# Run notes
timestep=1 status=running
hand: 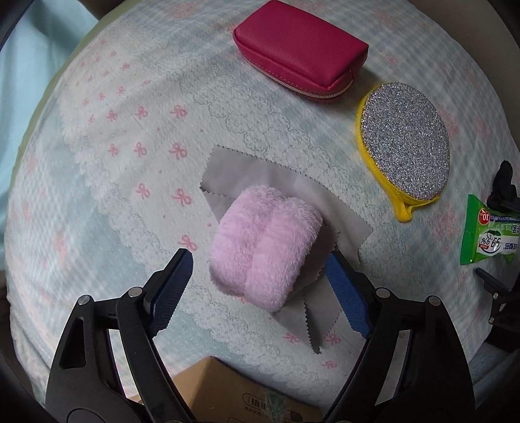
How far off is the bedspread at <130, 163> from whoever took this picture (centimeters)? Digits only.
15
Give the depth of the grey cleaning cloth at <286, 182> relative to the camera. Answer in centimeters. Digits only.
14
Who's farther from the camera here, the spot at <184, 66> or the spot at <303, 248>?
spot at <184, 66>
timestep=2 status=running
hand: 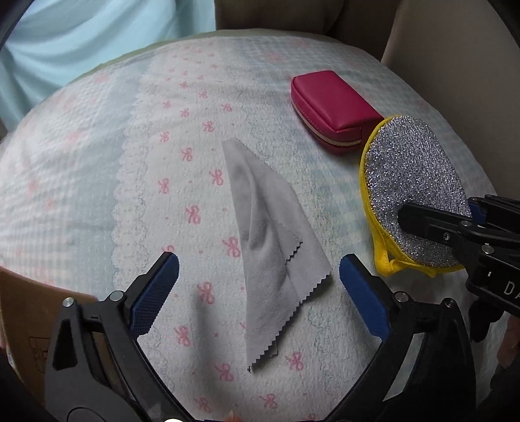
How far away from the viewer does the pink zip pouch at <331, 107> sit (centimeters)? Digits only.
16
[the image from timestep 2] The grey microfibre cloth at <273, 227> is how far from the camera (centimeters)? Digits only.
15
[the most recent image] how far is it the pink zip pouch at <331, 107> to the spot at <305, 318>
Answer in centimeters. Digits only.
18
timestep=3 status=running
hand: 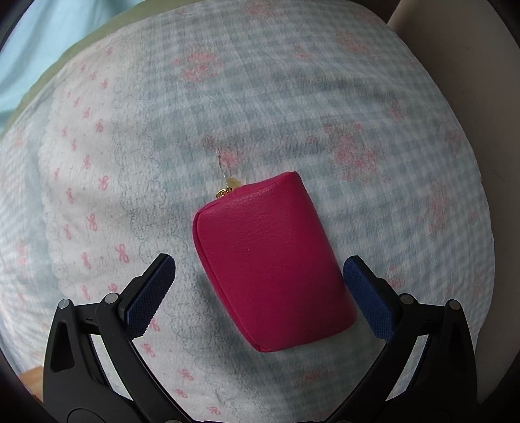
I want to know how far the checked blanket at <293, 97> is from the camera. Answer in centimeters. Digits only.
14
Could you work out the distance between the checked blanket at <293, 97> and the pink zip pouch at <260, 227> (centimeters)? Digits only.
11
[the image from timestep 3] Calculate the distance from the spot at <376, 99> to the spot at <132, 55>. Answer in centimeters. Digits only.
26
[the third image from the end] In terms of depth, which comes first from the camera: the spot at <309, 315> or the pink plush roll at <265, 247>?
pink plush roll at <265, 247>
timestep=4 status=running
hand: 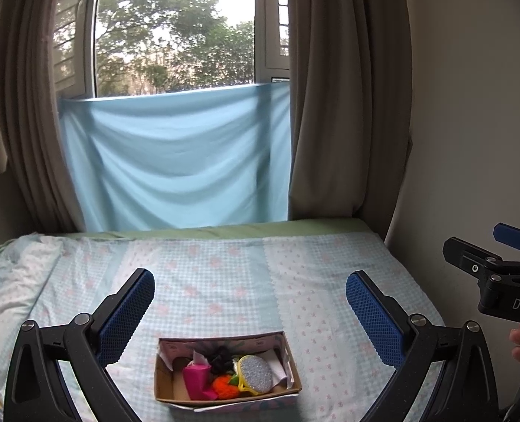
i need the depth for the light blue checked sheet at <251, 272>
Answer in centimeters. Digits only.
80
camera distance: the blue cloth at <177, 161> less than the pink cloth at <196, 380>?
No
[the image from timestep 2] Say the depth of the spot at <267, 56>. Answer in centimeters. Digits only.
28
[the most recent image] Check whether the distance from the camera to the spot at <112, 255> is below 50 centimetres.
No
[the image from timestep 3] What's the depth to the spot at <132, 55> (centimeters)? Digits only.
14
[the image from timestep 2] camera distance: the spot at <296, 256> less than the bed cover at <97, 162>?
Yes
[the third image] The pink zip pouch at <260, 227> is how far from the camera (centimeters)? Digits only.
9
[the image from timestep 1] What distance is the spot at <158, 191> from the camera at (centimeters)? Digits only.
15
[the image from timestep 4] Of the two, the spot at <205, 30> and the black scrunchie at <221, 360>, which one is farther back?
spot at <205, 30>
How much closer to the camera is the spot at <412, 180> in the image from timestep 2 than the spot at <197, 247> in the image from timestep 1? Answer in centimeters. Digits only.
6
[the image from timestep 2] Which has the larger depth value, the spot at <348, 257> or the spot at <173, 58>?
spot at <173, 58>
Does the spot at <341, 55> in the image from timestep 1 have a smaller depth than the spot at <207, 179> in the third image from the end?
Yes
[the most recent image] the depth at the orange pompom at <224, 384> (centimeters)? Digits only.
41
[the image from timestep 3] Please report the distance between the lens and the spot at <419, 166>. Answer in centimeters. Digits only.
14
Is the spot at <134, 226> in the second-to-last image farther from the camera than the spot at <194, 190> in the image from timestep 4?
No
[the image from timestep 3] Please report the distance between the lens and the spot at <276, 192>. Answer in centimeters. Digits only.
9
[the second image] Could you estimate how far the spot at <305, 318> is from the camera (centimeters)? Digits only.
12
